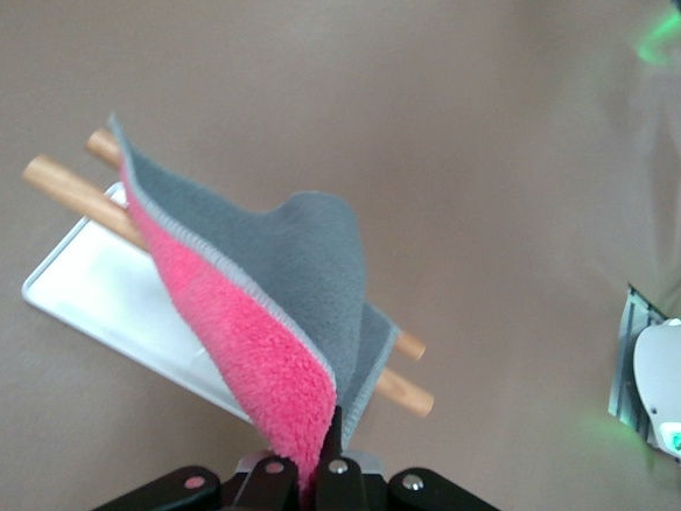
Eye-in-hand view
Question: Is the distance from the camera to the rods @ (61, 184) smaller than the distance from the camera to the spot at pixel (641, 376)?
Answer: yes

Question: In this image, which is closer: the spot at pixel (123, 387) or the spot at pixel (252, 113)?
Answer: the spot at pixel (123, 387)

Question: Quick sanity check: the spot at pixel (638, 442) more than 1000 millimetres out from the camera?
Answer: no

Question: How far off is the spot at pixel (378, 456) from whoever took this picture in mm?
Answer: 375 millimetres

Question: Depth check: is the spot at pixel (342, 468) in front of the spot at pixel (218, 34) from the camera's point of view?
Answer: yes

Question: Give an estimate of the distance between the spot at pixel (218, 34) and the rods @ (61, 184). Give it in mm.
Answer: 287 millimetres

